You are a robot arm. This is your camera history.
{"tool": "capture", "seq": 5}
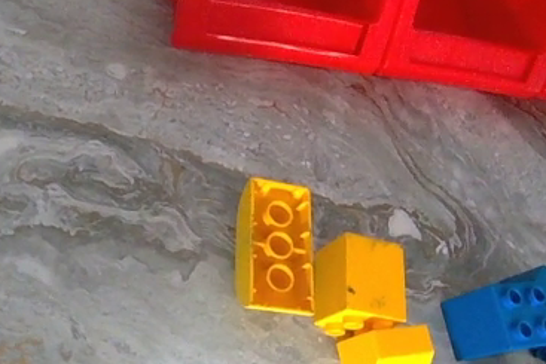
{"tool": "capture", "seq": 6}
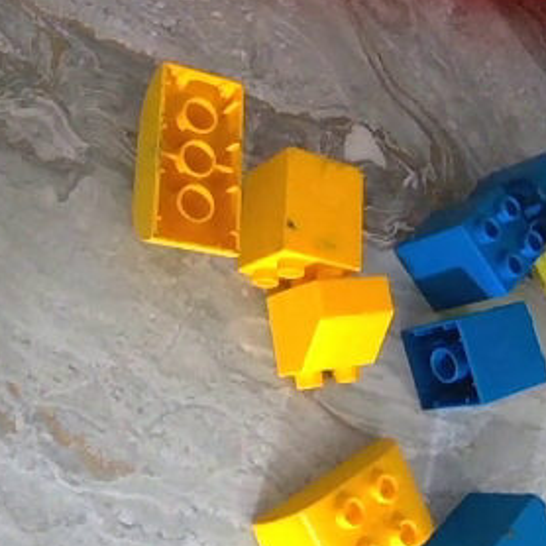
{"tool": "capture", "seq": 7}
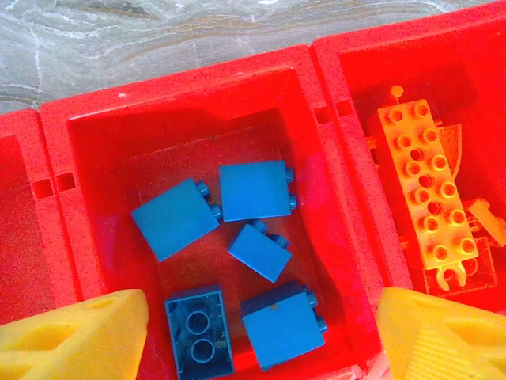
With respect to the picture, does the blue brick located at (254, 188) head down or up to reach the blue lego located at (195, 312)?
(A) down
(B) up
A
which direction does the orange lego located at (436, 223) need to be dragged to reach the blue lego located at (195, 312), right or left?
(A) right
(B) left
B
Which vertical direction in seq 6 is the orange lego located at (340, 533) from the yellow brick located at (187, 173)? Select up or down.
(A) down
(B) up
A
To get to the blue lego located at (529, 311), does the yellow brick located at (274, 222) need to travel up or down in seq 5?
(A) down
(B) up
A
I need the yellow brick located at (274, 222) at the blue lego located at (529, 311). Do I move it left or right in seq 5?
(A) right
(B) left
A
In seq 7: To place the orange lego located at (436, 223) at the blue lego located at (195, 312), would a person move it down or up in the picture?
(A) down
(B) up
A
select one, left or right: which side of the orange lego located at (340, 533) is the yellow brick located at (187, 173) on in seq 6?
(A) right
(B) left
B
